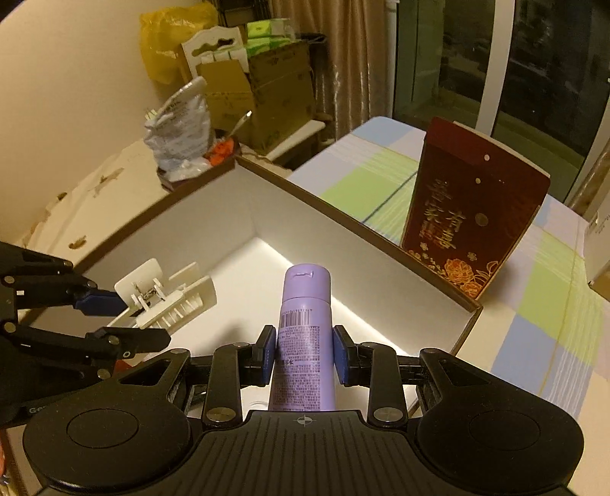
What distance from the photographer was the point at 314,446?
0.157ft

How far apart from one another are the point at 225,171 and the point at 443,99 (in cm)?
283.6

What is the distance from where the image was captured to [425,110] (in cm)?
204.1

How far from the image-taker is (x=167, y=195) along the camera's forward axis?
0.715 feet

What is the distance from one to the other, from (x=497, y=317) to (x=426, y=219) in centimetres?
13.1

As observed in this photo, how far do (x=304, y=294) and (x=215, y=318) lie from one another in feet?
0.534

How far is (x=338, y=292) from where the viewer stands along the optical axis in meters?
0.252

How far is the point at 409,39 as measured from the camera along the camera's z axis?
4.835ft

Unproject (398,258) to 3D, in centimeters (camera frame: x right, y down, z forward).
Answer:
(5.8, -0.3, 16.5)

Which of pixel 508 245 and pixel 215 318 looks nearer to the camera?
pixel 508 245

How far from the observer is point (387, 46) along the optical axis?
43.51 inches

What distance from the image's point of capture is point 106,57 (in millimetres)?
775

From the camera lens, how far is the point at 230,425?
0.055 meters

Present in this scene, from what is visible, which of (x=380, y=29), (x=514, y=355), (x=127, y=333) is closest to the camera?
(x=127, y=333)

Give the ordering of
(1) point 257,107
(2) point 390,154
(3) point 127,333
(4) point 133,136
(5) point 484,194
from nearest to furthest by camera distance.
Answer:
1. (3) point 127,333
2. (5) point 484,194
3. (2) point 390,154
4. (1) point 257,107
5. (4) point 133,136

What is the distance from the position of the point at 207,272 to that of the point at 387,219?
8.52 inches

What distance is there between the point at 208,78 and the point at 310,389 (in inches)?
40.91

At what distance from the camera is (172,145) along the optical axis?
0.823m

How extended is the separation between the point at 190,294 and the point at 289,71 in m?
1.023

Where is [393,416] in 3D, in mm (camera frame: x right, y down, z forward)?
(21, 35, 56)

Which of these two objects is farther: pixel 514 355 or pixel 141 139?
pixel 141 139

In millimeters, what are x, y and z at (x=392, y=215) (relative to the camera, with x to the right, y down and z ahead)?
(109, -58, 329)

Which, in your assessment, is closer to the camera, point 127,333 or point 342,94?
point 127,333
